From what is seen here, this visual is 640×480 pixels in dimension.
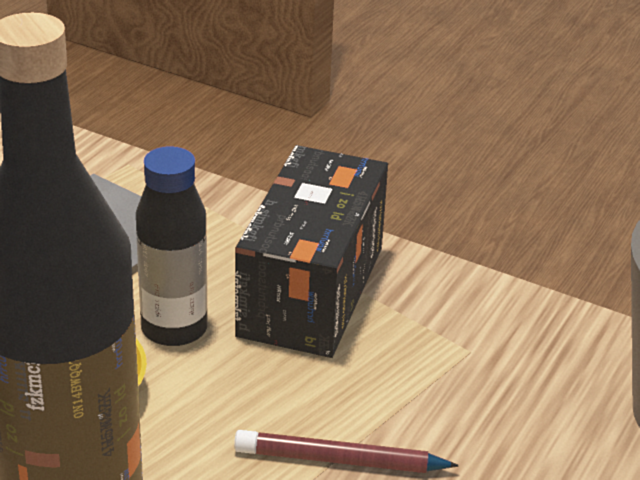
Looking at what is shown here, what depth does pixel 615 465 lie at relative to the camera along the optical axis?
2.742 feet

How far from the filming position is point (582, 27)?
262.2cm

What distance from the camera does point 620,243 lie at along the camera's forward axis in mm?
2082

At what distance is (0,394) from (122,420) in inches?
2.41

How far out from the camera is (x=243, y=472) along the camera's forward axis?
32.28 inches

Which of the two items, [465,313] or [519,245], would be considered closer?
[465,313]

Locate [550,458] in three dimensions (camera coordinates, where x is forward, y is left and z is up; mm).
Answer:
(839, -133, -126)

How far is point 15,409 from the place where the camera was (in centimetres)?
68.3

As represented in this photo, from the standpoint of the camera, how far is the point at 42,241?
63.5 cm

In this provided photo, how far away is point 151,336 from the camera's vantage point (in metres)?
0.908

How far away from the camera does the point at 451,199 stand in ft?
7.078

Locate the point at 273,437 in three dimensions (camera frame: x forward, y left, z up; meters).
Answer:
(0.826, 0.026, -0.112)

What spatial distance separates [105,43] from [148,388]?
1670 millimetres

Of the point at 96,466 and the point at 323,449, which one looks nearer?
the point at 96,466

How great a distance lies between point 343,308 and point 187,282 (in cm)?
9.9

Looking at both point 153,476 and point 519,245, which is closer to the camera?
point 153,476

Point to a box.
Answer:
(310,251)

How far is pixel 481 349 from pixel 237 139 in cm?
139.5
